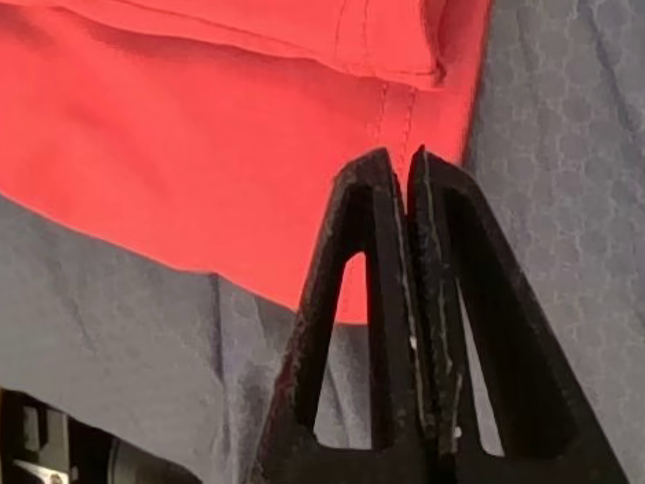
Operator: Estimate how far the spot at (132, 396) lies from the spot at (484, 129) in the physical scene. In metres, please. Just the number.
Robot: 0.172
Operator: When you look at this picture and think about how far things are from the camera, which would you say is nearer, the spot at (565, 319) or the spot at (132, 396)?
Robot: spot at (565, 319)
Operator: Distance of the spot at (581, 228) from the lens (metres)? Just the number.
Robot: 0.218
